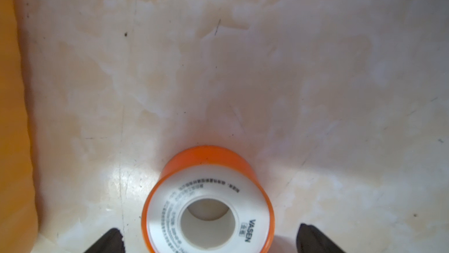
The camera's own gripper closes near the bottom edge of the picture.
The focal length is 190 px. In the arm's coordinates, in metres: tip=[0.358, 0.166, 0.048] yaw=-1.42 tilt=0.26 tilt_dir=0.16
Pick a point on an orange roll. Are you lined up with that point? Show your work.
Orange roll: at (207, 218)
Going straight down, the gripper lands at: (213, 196)
Error right in the picture ≈ -0.003 m
Error up in the picture ≈ -0.015 m
Picture right, in the arm's axes = (cos(yaw), sin(yaw)) = (cos(-1.42), sin(-1.42)) = (0.150, -0.989)
Picture up, in the arm's axes = (-sin(yaw), cos(yaw)) = (0.989, 0.150)
Move = error right × picture right + error up × picture up = -0.003 × (0.150, -0.989) + (-0.015) × (0.989, 0.150) = (-0.015, 0.001) m
New position = tip + move = (0.358, 0.166) + (-0.015, 0.001) = (0.343, 0.167) m
Distance to move = √((-0.015)² + 0.001²) = 0.015 m
Lined up (within 0.02 m)? 0.015 < 0.02, so yes
